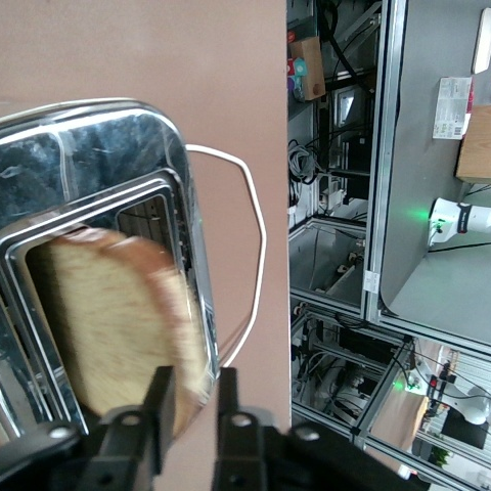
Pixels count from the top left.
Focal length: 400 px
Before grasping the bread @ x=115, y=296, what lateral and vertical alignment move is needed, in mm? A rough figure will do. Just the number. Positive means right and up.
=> [-41, +34]
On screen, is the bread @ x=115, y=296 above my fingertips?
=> yes
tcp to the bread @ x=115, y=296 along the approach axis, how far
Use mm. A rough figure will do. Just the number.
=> 27
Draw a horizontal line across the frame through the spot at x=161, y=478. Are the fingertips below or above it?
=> above
